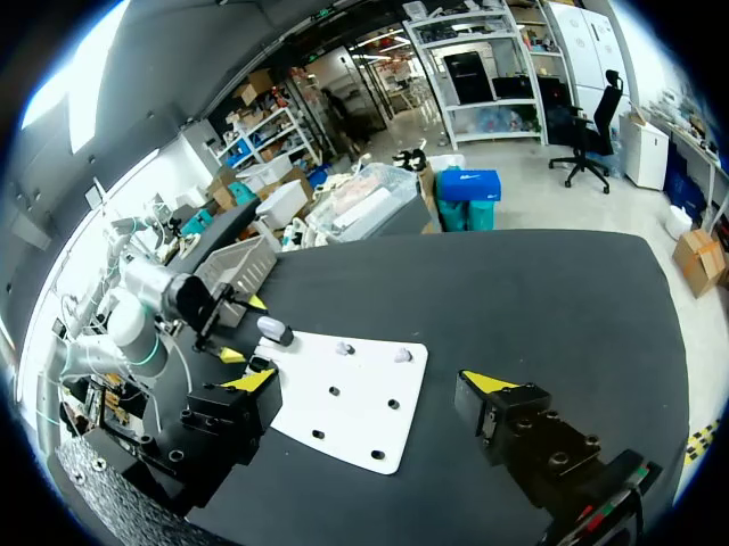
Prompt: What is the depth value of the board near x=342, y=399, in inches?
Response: Maybe 10.6 in.

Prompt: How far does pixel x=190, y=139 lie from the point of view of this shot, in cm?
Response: Pixel x=190, y=139 sits about 316.3 cm away.

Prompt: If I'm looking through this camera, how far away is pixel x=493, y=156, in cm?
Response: It's roughly 210.1 cm from the lens.

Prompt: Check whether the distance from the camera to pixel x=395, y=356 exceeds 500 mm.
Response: no

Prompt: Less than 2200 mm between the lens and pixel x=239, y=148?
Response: no

